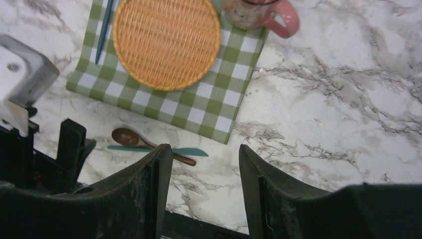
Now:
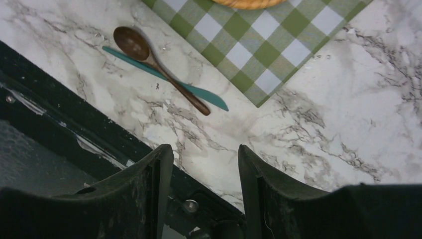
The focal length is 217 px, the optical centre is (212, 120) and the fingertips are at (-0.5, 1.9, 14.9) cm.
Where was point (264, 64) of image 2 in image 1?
[216, 113]
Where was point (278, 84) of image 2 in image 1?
[231, 122]
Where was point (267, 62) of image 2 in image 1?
[217, 112]
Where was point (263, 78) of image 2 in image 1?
[219, 123]
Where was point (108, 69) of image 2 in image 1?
[115, 161]
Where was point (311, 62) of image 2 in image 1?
[247, 99]
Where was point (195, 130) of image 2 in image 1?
[191, 180]
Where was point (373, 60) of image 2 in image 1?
[287, 80]
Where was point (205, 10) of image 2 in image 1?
[163, 97]
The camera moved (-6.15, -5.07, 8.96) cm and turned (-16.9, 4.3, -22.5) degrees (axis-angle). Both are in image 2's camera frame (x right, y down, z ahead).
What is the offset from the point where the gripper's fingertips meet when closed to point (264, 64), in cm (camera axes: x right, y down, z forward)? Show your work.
Same point in image 1: (216, 113)
Lens distortion: small
Without the rotation = (216, 113) rotated by (16.9, -4.3, 22.5) degrees = (215, 47)
Disparity in x = 215 - 264 = -49 px
Pixels from centre = 215 - 212 = 3 px
Depth = (focal length * move right - pixels from centre * move ahead) / disparity = (217 * (-6.15) - 3 * 8.96) / (-49) = (-1334.55 - 26.88) / (-49) = -1361.43 / (-49) = 27.8 cm
Right of the camera = (x - centre x) * depth / focal length = (264 - 212) * 27.8 / 217 = 6.7 cm
Down from the camera = (y - centre y) * depth / focal length = (64 - 120) * 27.8 / 217 = -7.2 cm
Offset = (right, down, depth) - fingertips = (6.7, -7.2, 27.8) - (-0.5, 1.9, 14.9) = (7.2, -9.1, 12.9) cm
If I closed now, would that point be between the fingertips? no
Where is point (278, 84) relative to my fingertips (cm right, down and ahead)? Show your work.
Same point in image 1: (231, 122)
Lens distortion: small
Without the rotation = (231, 122) rotated by (16.9, -4.3, 22.5) degrees = (226, 62)
Disparity in x = 226 - 278 = -52 px
Pixels from centre = 226 - 212 = 14 px
Depth = (focal length * move right - pixels from centre * move ahead) / disparity = (217 * (-6.15) - 14 * 8.96) / (-52) = (-1334.55 - 125.44) / (-52) = -1459.99 / (-52) = 28.1 cm
Right of the camera ~ 8.7 cm
Down from the camera ~ -4.7 cm
Offset = (right, down, depth) - fingertips = (8.7, -4.7, 28.1) - (-0.5, 1.9, 14.9) = (9.2, -6.6, 13.2) cm
If I closed now, would that point be between the fingertips? no
